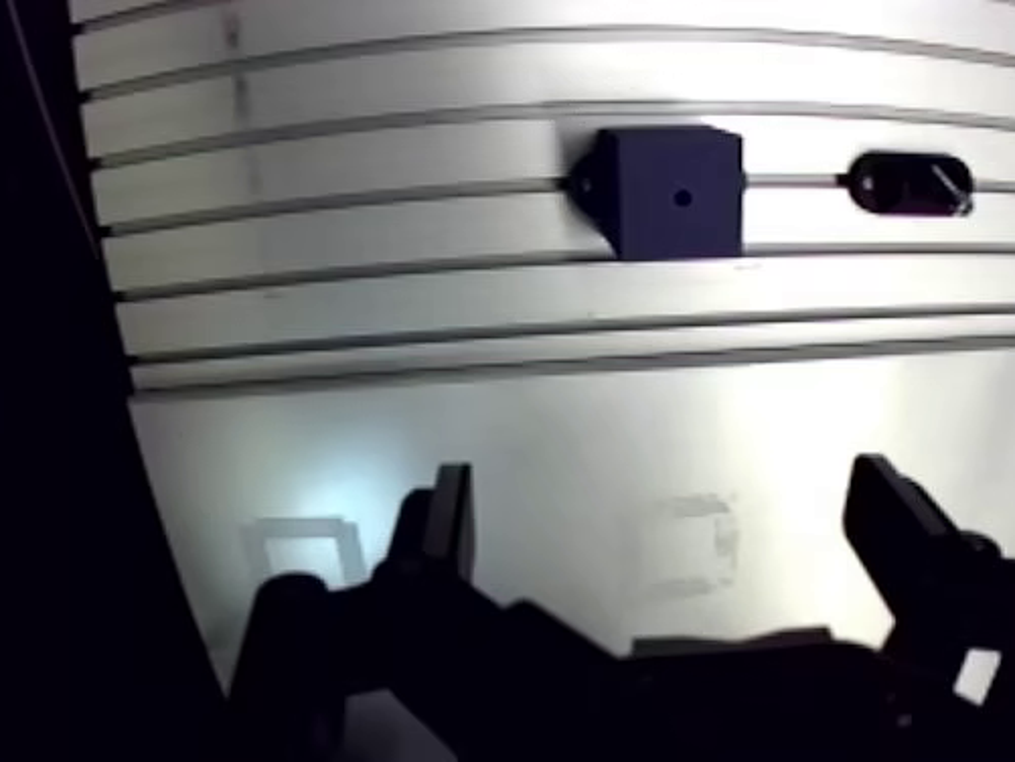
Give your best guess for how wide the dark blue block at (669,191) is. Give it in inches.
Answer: 3.1
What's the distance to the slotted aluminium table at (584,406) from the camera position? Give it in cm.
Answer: 55.1
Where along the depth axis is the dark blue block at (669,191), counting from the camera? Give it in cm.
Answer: 43.3
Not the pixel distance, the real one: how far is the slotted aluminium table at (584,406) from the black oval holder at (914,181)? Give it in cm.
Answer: 28.6
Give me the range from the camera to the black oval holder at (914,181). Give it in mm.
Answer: 479
